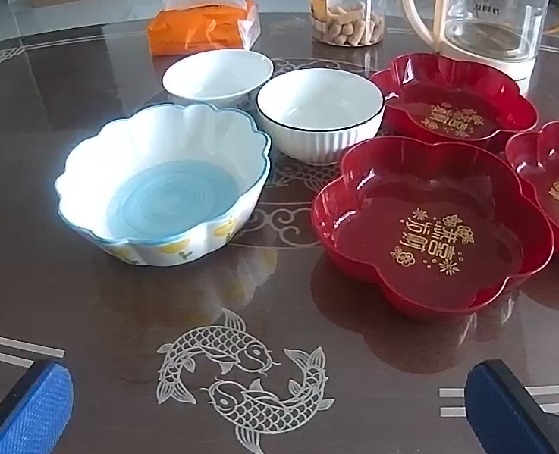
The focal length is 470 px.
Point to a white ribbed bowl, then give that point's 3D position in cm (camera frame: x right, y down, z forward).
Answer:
(321, 114), at (4.0, -10.6, 43.1)

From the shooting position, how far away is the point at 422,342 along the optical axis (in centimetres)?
29.0

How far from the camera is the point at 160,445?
0.248 meters

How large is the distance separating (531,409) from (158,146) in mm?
392

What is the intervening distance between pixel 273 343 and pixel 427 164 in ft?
0.662

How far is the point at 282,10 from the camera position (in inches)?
83.24

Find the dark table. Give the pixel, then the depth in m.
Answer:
(32, 314), 0.317 m

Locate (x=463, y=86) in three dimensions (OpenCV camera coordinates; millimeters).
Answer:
(213, -162, 491)

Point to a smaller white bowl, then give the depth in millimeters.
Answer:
(218, 77), 484 millimeters

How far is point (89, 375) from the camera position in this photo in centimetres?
28.2

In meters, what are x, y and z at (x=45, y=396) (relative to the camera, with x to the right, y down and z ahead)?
(-0.051, 0.037, 0.088)

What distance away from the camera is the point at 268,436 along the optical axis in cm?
25.2

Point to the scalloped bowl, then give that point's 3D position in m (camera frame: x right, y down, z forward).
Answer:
(165, 186), at (-0.099, -0.036, 0.398)

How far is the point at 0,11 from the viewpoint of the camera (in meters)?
2.822

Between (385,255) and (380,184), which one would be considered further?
(380,184)

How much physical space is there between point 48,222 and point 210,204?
6.06 inches

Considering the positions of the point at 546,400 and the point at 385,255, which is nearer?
the point at 546,400

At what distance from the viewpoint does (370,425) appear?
254mm

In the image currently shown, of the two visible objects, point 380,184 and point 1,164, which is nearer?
point 380,184

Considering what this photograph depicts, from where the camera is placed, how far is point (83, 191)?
1.175ft

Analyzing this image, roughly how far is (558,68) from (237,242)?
0.553 metres
